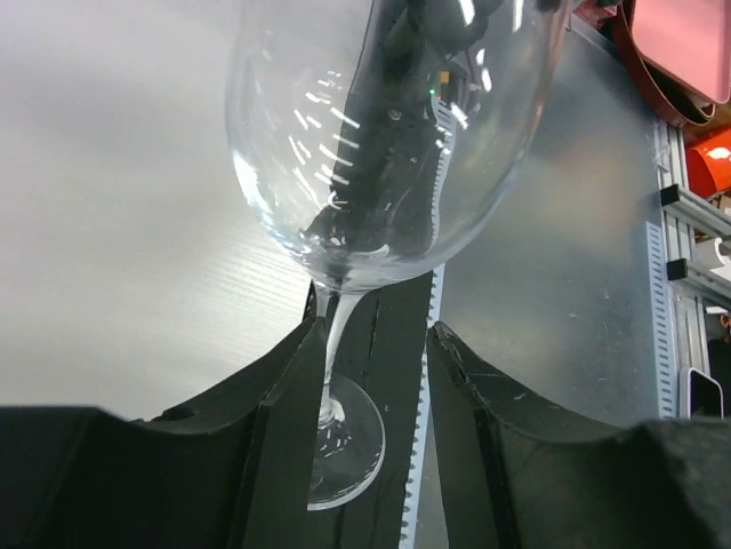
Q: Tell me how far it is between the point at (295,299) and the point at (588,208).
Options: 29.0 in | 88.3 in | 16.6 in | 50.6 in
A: 16.6 in
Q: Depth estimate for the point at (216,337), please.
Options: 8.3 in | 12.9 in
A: 12.9 in
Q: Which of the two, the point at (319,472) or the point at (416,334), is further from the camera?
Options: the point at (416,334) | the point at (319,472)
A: the point at (416,334)
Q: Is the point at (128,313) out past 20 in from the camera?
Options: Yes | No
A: No
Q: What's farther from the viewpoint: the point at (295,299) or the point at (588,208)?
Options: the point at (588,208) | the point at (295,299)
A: the point at (588,208)
